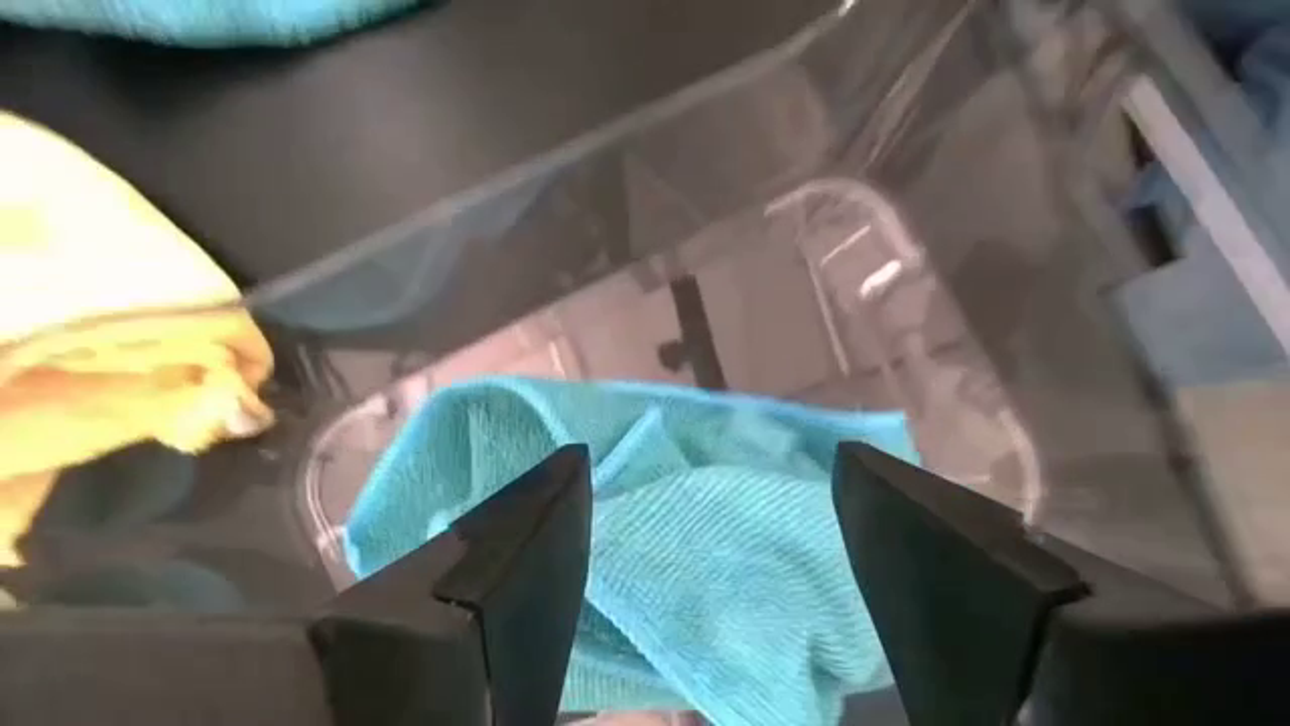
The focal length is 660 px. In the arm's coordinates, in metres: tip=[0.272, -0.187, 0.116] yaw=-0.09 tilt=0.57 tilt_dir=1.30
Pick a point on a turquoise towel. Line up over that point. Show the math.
Turquoise towel: at (722, 624)
Going straight down, the gripper lands at: (658, 493)
Gap right in the picture ≈ 0.016 m
Gap up in the picture ≈ -0.034 m
Picture right, in the arm's axes = (cos(yaw), sin(yaw)) = (cos(-0.09), sin(-0.09)) = (0.996, -0.090)
Picture up, in the arm's axes = (-sin(yaw), cos(yaw)) = (0.090, 0.996)
Move = gap right × picture right + gap up × picture up = 0.016 × (0.996, -0.090) + (-0.034) × (0.090, 0.996) = (0.013, -0.035) m
New position = tip + move = (0.272, -0.187) + (0.013, -0.035) = (0.285, -0.222) m
Length of the move = √(0.013² + (-0.035)²) = 0.037 m
Lined up already (within 0.02 m)? 0.037 ≥ 0.02, so no
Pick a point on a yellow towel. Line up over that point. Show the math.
Yellow towel: at (136, 359)
Going straight down, the gripper lands at: (658, 493)
Gap right in the picture ≈ -0.142 m
Gap up in the picture ≈ 0.035 m
Picture right, in the arm's axes = (cos(yaw), sin(yaw)) = (cos(-0.09), sin(-0.09)) = (0.996, -0.090)
Picture up, in the arm's axes = (-sin(yaw), cos(yaw)) = (0.090, 0.996)
Move = gap right × picture right + gap up × picture up = -0.142 × (0.996, -0.090) + 0.035 × (0.090, 0.996) = (-0.138, 0.048) m
New position = tip + move = (0.272, -0.187) + (-0.138, 0.048) = (0.134, -0.139) m
Length of the move = √((-0.138)² + 0.048²) = 0.146 m
Lined up already (within 0.02 m)? 0.146 ≥ 0.02, so no
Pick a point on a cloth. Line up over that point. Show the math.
Cloth: at (252, 29)
Going straight down, the gripper lands at: (658, 493)
Gap right in the picture ≈ -0.140 m
Gap up in the picture ≈ 0.161 m
Picture right, in the arm's axes = (cos(yaw), sin(yaw)) = (cos(-0.09), sin(-0.09)) = (0.996, -0.090)
Picture up, in the arm's axes = (-sin(yaw), cos(yaw)) = (0.090, 0.996)
Move = gap right × picture right + gap up × picture up = -0.140 × (0.996, -0.090) + 0.161 × (0.090, 0.996) = (-0.125, 0.173) m
New position = tip + move = (0.272, -0.187) + (-0.125, 0.173) = (0.147, -0.014) m
Length of the move = √((-0.125)² + 0.173²) = 0.213 m
Lined up already (within 0.02 m)? 0.213 ≥ 0.02, so no
